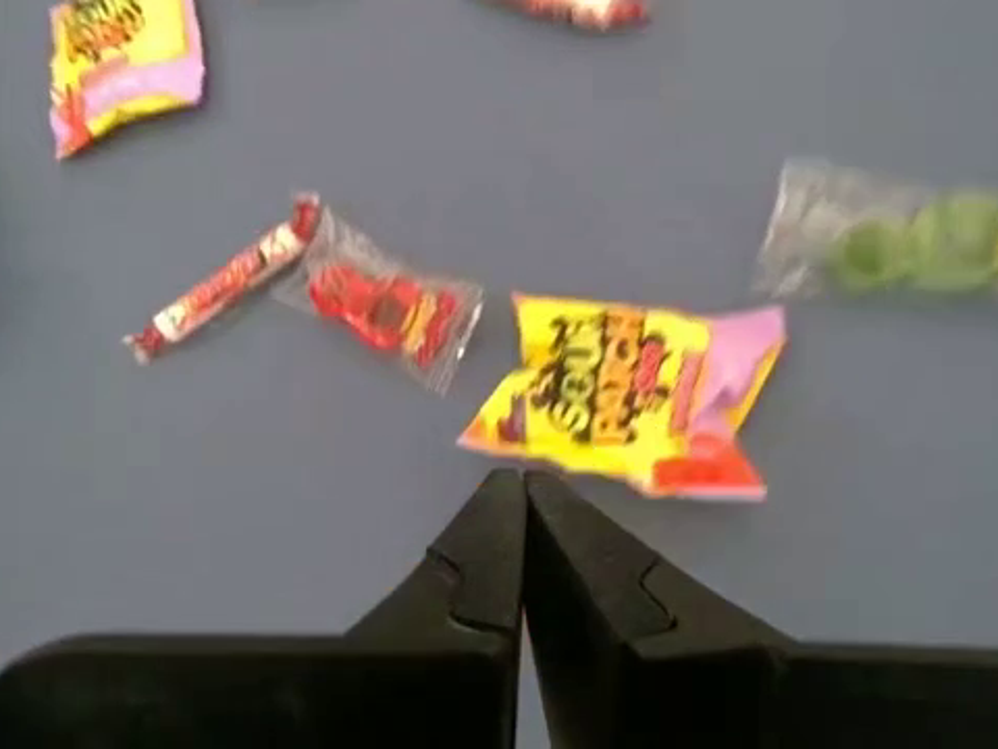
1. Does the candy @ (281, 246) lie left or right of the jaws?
left
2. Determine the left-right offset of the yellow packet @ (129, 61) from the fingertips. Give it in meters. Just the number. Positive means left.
0.149
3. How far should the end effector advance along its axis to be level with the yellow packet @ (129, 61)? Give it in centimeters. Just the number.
20.7
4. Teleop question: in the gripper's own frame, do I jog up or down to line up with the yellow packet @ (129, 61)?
up
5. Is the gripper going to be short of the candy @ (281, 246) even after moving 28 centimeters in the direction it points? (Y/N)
N
